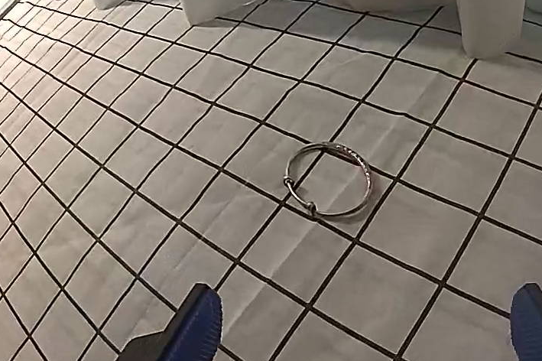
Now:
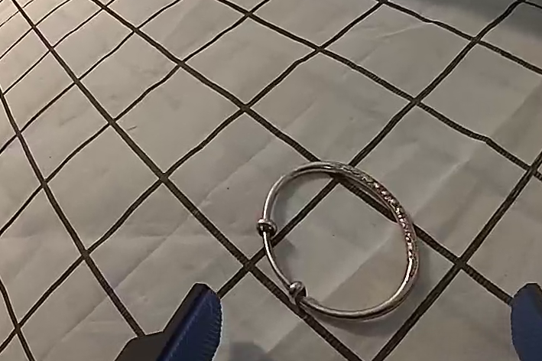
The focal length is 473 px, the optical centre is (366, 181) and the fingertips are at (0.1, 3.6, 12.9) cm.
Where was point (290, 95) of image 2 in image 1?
[288, 110]
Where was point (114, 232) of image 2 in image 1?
[195, 205]
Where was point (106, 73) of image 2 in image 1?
[160, 117]
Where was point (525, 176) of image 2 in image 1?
[429, 129]
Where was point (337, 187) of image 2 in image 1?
[324, 154]
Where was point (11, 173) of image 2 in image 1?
[107, 191]
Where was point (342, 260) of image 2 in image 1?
[333, 189]
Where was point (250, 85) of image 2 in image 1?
[262, 109]
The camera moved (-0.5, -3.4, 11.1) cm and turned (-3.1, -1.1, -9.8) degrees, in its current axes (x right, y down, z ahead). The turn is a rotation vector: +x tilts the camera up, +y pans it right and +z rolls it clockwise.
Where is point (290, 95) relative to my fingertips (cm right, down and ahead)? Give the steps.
Match in image 1: (288, 110)
Lens distortion: small
Without the rotation = (288, 110) rotated by (3.1, 1.1, 9.8) degrees = (312, 72)
Parallax in y = 72 - 95 = -23 px
Pixels from centre = 72 - 181 = -109 px
Depth = (focal length * move down - pixels from centre * move ahead) / parallax = (473 * (-3.4) - (-109) * 11.1) / (-23) = (-1608.2 - (-1209.9)) / (-23) = -398.3 / (-23) = 17.3 cm
Right of the camera = (x - centre x) * depth / focal length = (290 - 366) * 17.3 / 473 = -2.8 cm
Down from the camera = (y - centre y) * depth / focal length = (95 - 181) * 17.3 / 473 = -3.1 cm
From the fingertips = (right, down, depth) - fingertips = (-2.8, -3.1, 17.3) - (0.1, 3.6, 12.9) = (-2.9, -6.7, 4.4) cm
Between the fingers? no
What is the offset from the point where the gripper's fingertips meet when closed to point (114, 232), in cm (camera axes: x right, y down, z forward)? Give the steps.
Match in image 1: (195, 205)
Lens distortion: too large to triangulate
Estimated depth: about 14.4 cm
Right of the camera: about -8.6 cm
Down from the camera: about 1.7 cm
From the fingertips = (right, down, depth) - fingertips = (-8.6, 1.7, 14.4) - (0.1, 3.6, 12.9) = (-8.7, -1.9, 1.5) cm
Between the fingers? no
